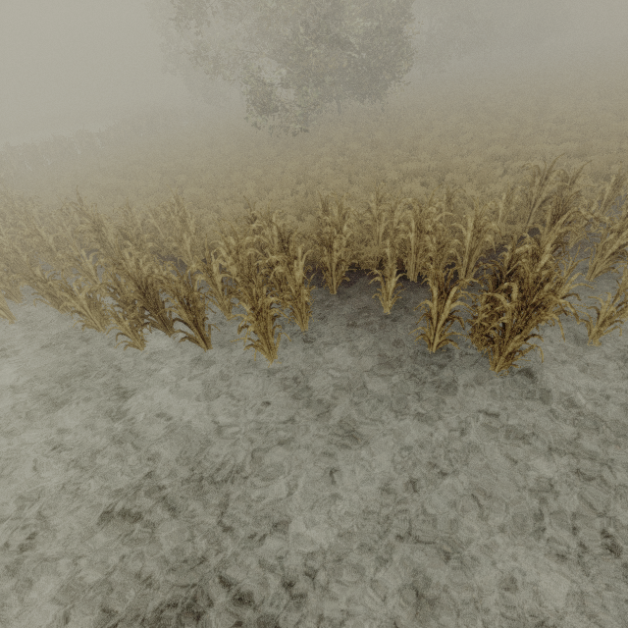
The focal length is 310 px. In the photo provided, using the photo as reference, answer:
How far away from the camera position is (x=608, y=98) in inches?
711

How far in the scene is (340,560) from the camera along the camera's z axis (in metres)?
3.72

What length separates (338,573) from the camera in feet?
11.9

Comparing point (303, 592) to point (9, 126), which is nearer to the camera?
point (303, 592)

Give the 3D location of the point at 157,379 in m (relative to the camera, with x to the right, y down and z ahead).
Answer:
(-3.11, 1.30, 6.24)

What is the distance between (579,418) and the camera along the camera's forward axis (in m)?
4.65

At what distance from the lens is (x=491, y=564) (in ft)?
11.6

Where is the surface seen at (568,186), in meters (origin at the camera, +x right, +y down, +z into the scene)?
(5.92, -2.95, 7.30)

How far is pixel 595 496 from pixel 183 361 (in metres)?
6.86

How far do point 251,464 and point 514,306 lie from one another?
4.54m

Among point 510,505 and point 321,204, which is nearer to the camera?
point 510,505

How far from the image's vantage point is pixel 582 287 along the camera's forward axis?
675cm

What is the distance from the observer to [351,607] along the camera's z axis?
3.40 metres

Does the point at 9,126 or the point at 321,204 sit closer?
the point at 321,204

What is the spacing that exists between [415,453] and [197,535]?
3.14 metres

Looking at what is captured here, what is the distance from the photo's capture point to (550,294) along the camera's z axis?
13.5ft

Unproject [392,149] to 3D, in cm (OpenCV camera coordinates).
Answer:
(394, -821, 1568)

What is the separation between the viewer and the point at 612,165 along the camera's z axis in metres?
10.5

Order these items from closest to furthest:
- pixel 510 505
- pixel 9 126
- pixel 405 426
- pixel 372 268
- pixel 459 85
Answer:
pixel 510 505, pixel 405 426, pixel 372 268, pixel 459 85, pixel 9 126

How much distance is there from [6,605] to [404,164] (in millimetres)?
14634

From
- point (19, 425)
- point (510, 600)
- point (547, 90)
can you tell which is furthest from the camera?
point (547, 90)
